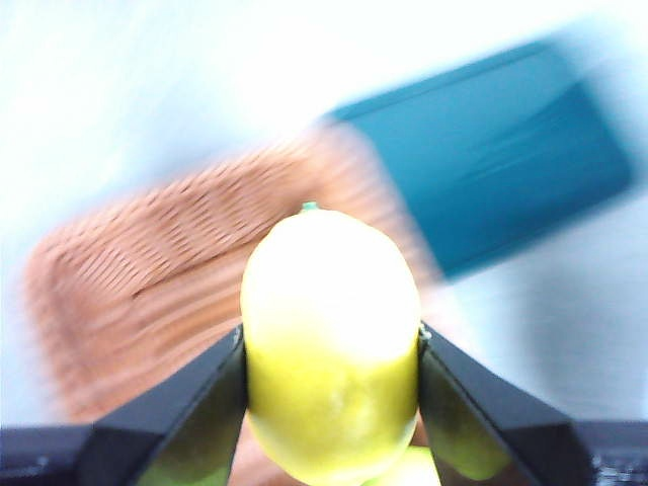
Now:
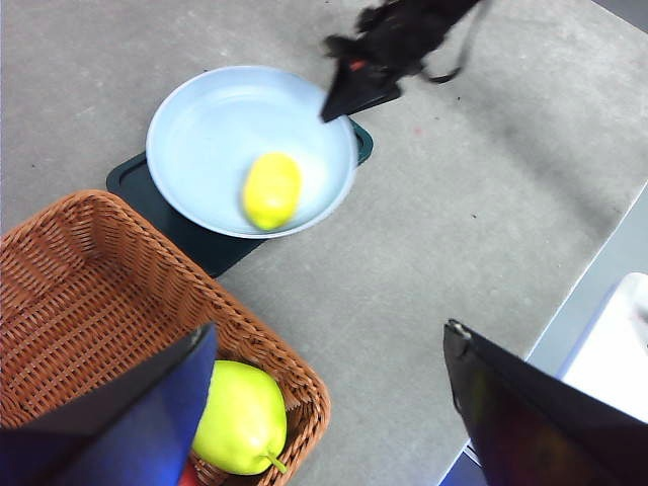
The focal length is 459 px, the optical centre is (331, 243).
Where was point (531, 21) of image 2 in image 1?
out of view
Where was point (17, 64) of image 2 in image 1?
out of view
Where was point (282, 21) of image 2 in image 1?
out of view
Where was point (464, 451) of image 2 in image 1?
out of view
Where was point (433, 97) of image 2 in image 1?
out of view
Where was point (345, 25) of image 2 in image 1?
out of view
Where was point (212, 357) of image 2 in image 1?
on the gripper
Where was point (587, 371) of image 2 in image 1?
out of view
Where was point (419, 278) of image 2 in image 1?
out of view
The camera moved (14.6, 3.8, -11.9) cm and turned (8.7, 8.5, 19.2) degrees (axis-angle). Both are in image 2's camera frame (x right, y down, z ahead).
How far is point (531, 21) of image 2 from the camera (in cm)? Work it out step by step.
Match in image 1: out of view, so can't triangulate
Depth by eye ≈ 71.9 cm
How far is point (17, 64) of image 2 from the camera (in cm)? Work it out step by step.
Match in image 1: out of view, so can't triangulate
Depth by eye ≈ 54.5 cm
